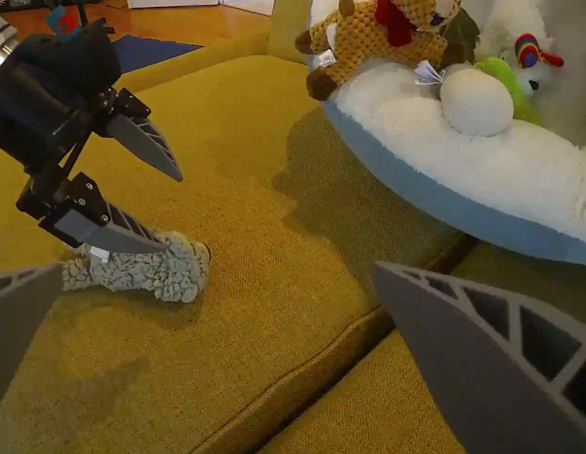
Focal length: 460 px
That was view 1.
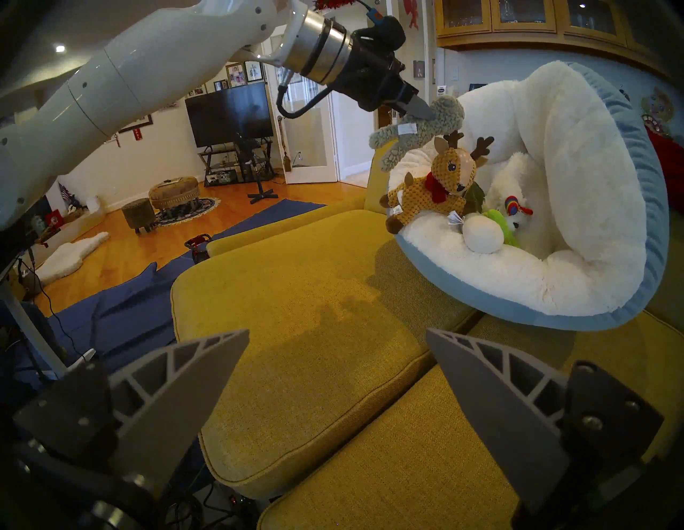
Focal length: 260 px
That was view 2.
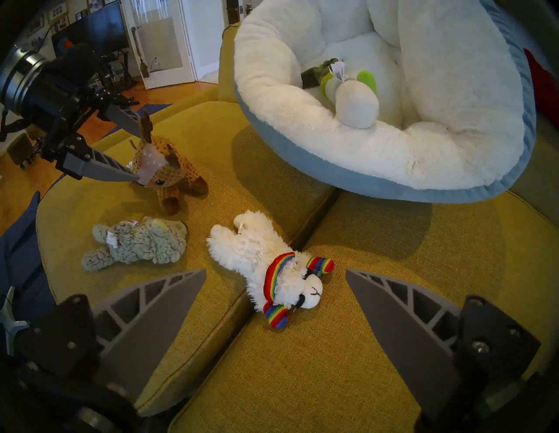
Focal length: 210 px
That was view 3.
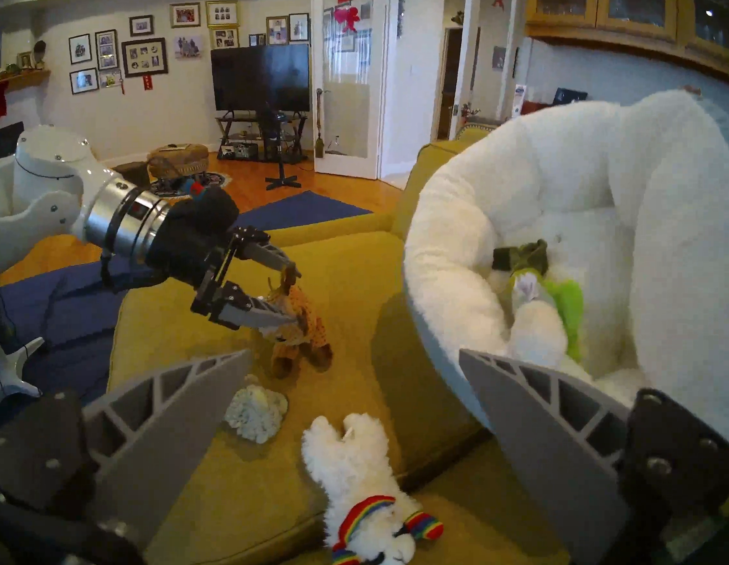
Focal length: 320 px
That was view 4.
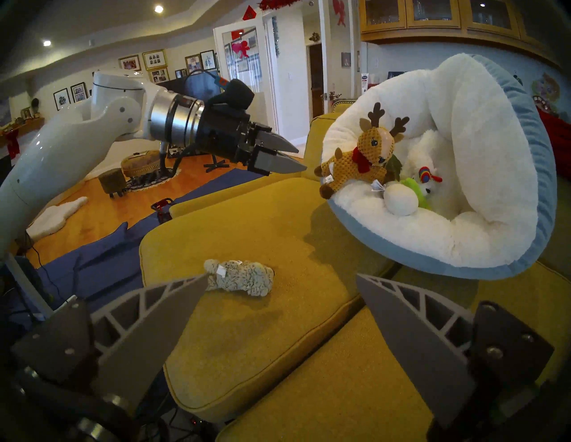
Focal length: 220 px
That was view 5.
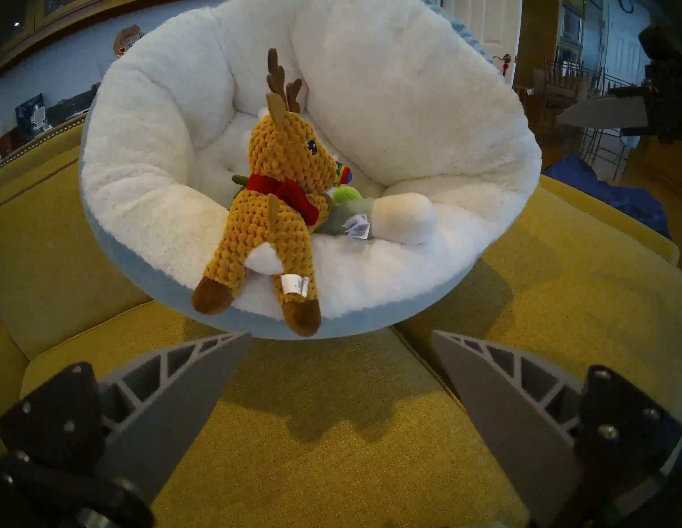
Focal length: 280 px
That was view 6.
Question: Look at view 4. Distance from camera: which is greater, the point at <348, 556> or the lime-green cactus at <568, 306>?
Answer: lime-green cactus at <568, 306>

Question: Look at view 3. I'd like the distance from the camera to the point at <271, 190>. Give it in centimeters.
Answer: 36.7

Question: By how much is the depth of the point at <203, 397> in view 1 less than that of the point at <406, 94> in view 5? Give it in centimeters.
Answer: 11.2

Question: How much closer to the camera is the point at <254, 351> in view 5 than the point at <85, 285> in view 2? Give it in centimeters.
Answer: 167.7

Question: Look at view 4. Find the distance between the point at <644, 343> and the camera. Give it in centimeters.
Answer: 25.5

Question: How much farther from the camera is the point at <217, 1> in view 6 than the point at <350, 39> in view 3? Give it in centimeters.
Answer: 85.8

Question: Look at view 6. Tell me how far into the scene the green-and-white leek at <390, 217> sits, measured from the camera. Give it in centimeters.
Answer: 24.9

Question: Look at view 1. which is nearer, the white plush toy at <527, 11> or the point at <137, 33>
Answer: white plush toy at <527, 11>

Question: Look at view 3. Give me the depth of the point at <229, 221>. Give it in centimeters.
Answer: 32.3

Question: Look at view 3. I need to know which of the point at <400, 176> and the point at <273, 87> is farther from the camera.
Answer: point at <273, 87>

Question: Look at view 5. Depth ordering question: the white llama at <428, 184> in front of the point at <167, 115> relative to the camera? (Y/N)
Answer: N

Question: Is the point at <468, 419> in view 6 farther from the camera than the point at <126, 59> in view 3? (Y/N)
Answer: N

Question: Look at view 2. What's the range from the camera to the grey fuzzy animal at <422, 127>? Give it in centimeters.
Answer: 35.9

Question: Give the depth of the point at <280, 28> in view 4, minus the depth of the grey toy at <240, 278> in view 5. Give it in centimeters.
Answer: 341.6

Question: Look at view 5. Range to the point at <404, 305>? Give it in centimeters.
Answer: 7.3

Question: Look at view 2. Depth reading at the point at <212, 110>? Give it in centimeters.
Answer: 389.0

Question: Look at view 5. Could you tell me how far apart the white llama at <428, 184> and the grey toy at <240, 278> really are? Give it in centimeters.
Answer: 42.2

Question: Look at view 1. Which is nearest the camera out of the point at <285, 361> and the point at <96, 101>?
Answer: point at <96, 101>

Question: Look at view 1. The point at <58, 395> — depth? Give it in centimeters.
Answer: 34.1

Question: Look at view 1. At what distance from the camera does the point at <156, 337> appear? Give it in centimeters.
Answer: 37.7

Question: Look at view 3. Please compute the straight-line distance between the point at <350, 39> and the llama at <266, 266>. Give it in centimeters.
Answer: 51.2

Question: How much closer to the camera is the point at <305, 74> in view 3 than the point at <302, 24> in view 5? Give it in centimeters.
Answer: 231.4

